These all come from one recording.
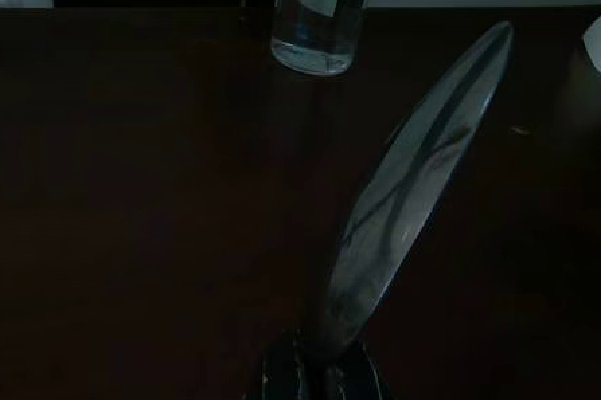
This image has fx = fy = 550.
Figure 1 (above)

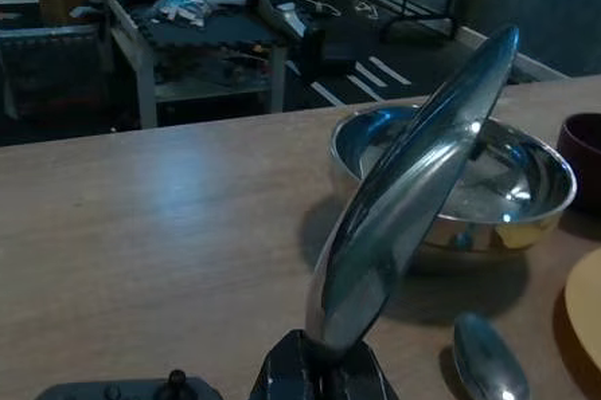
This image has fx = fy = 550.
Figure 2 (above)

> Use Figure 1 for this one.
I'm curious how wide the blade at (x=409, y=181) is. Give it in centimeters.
1.0 cm
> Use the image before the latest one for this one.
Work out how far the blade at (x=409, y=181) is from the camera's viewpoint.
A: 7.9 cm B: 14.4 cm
A
